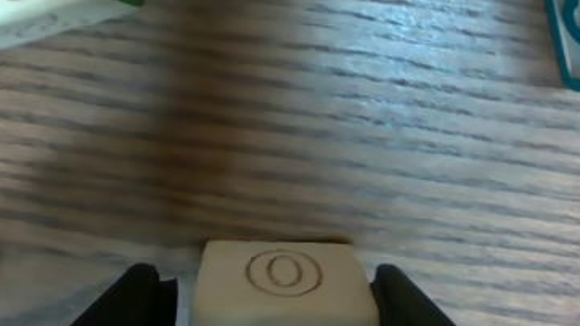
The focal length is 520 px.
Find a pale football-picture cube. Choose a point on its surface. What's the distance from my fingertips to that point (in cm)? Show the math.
Where the fingertips would meet: pixel (247, 294), depth: about 9.5 cm
Pale football-picture cube: pixel (285, 315), depth: about 7.8 cm
Forward = object depth - fingertip depth = 7.8 - 9.5 = -1.7 cm
Right of the fingertips: about 0.6 cm
Down from the fingertips: about -0.3 cm
Total distance = sqrt(forward^2 + right^2 + down^2) = sqrt((-1.7)^2 + 0.6^2 + (-0.3)^2) = 1.8 cm
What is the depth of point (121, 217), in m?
0.111
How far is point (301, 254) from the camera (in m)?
0.096
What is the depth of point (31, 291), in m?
0.113
